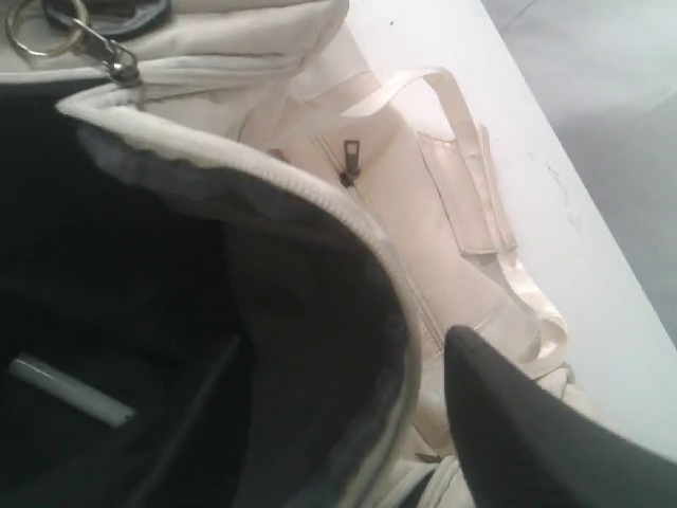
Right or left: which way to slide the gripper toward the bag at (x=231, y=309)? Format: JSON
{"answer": "left"}
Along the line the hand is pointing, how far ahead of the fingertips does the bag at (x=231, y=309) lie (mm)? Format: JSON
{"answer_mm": 178}
